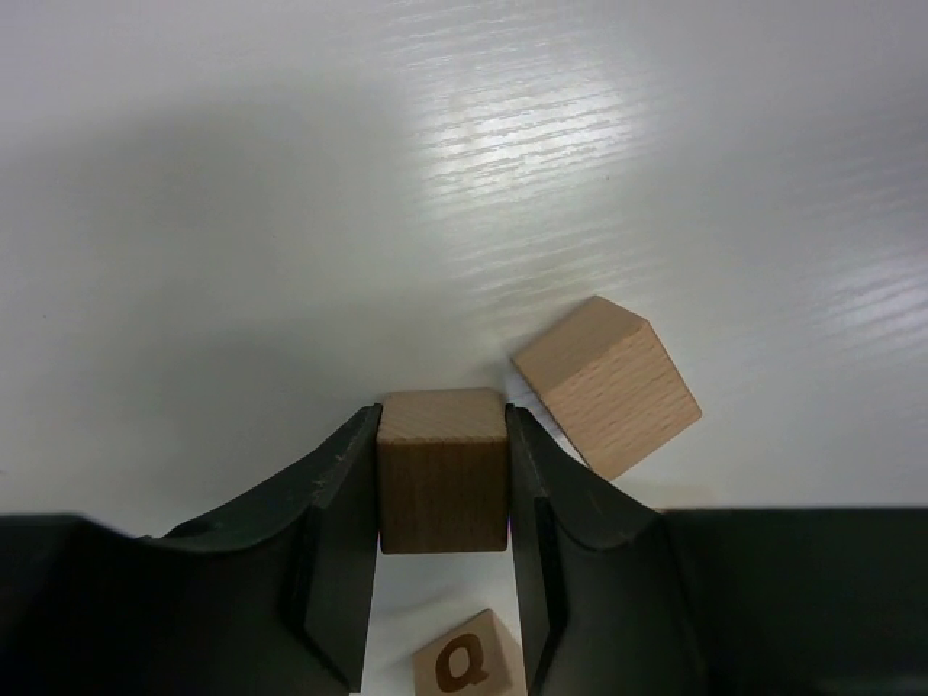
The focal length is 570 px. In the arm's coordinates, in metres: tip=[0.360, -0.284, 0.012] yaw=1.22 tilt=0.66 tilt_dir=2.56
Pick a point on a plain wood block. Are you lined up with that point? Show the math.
Plain wood block: pixel (442, 471)
Where the gripper would land, going straight down: (443, 419)
Offset right in the image: about -0.005 m
Offset up in the image: about -0.002 m
Image right, in the arm's axes = (cos(yaw), sin(yaw)) = (cos(1.22), sin(1.22)) = (0.344, 0.939)
Image up, in the arm's axes = (-sin(yaw), cos(yaw)) = (-0.939, 0.344)
Move = offset right * image right + offset up * image up = -0.005 * (0.344, 0.939) + (-0.002) * (-0.939, 0.344) = (0.000, -0.005) m
Goal = tip + move = (0.360, -0.284) + (0.000, -0.005) = (0.360, -0.289) m
Length of the move = sqrt(0.000^2 + (-0.005)^2) = 0.005 m
Lined up (within 0.02 m)? 0.005 < 0.02, so yes
